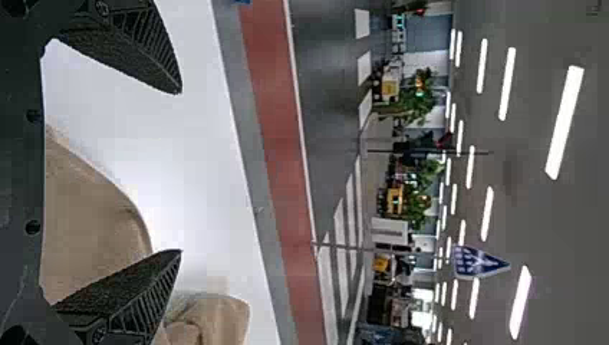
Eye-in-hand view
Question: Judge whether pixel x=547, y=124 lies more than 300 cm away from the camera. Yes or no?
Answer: yes

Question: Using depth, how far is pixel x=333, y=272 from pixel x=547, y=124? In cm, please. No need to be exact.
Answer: 350 cm

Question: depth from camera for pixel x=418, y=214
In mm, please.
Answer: 10545 mm

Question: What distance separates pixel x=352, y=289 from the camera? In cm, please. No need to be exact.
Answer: 648 cm

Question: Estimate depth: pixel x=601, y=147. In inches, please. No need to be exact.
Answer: 108 in

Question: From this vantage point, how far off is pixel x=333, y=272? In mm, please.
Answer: 4841 mm

